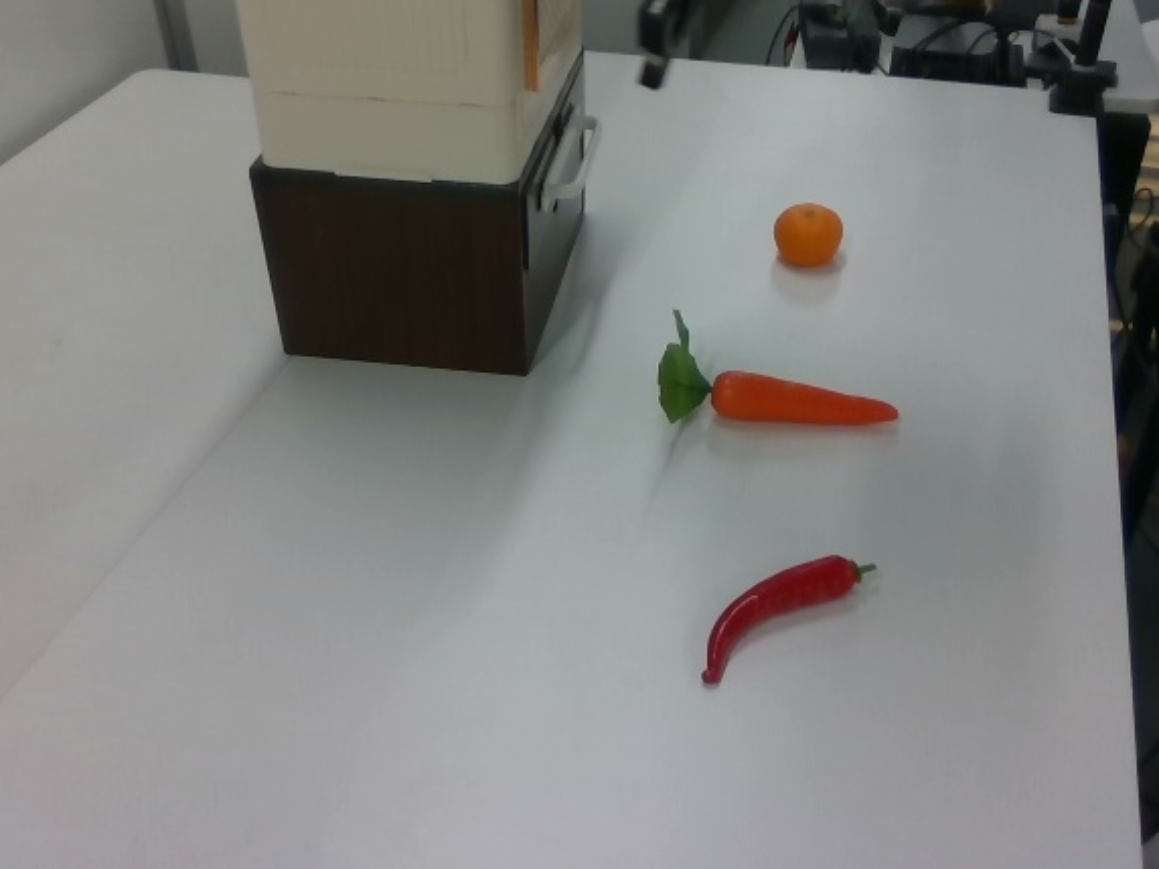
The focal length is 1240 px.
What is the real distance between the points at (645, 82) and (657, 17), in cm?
10.0
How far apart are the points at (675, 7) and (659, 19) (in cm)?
3.2
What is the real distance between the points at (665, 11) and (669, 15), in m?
0.005
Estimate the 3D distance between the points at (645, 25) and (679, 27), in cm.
4.0
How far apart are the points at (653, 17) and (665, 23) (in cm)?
1.2
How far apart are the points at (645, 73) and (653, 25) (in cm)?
6.8
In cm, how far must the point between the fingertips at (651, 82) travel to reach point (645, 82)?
0.9
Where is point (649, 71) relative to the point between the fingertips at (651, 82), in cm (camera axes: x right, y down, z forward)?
-0.3, -0.5, -1.8
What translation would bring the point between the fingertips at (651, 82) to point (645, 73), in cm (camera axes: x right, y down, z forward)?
-0.7, -0.3, -1.8
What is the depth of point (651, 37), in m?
1.09
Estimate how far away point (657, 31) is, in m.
1.07
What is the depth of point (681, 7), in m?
1.08
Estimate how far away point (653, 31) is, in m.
1.07
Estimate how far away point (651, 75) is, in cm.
112.8
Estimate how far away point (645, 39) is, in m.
1.09
